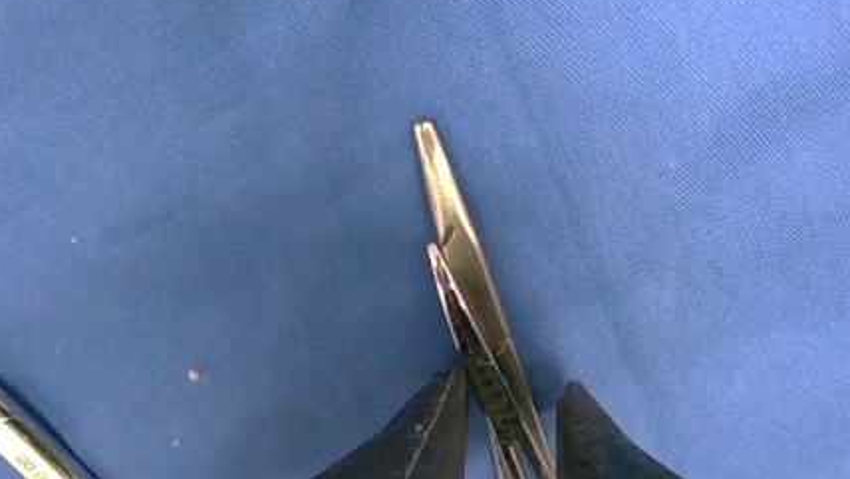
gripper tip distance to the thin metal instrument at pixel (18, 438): 88 mm
